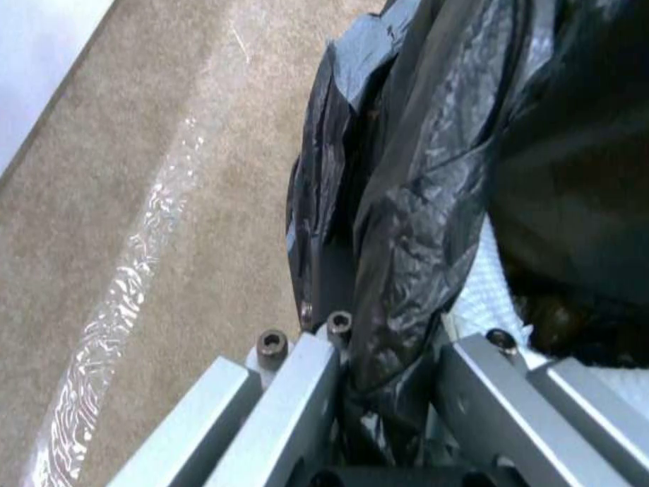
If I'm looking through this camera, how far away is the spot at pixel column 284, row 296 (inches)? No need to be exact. About 18 in.
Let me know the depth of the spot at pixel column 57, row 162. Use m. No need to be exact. Estimated at 0.43 m.
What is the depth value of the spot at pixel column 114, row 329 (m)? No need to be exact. Approximately 0.40 m.
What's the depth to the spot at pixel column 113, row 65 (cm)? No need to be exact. Looks like 49 cm.
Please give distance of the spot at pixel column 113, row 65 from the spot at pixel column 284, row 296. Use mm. About 349 mm.
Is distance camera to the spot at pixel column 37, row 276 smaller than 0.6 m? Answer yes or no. yes
